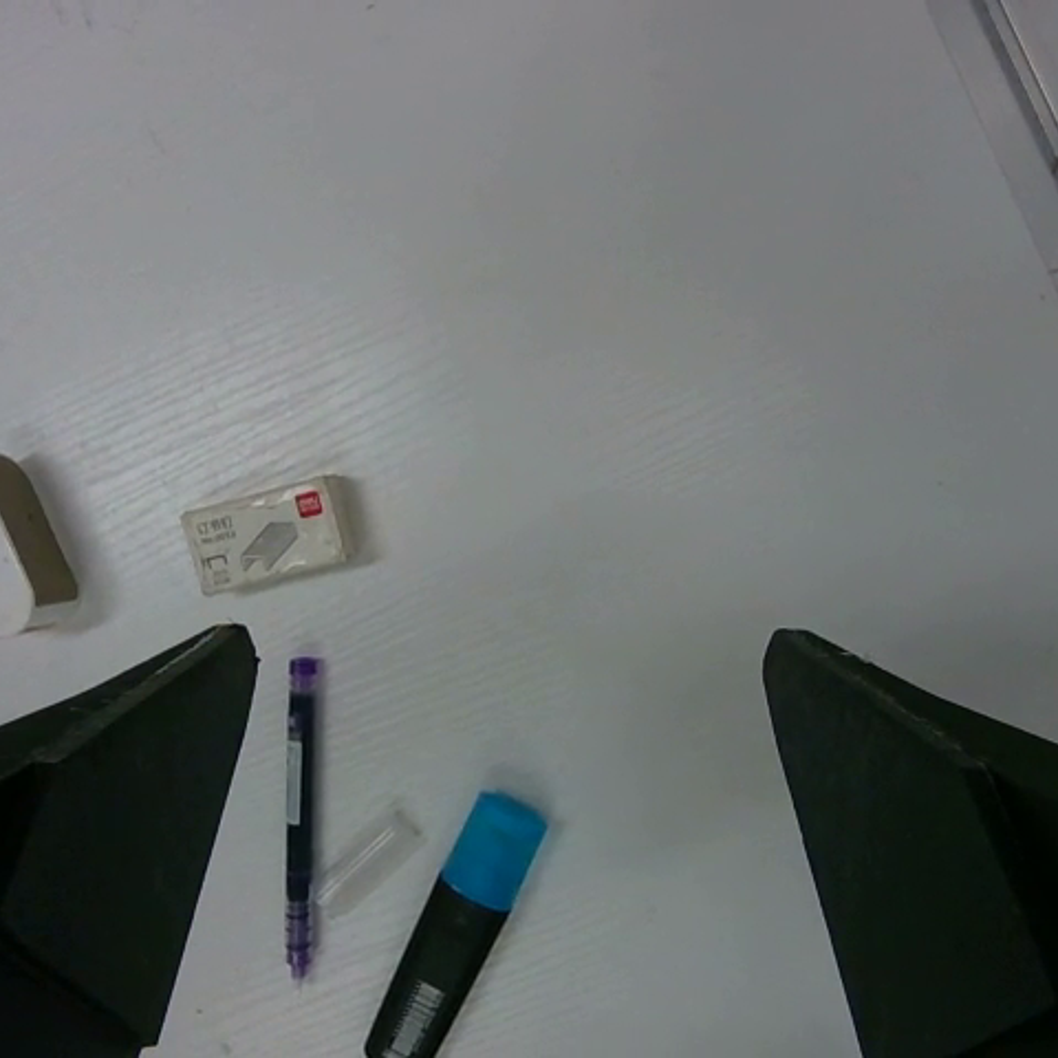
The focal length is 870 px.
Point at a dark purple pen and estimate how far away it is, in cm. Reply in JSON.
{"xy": [303, 666], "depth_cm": 30.6}
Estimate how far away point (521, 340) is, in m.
0.298
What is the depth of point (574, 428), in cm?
29.7
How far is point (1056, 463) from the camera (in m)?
0.277
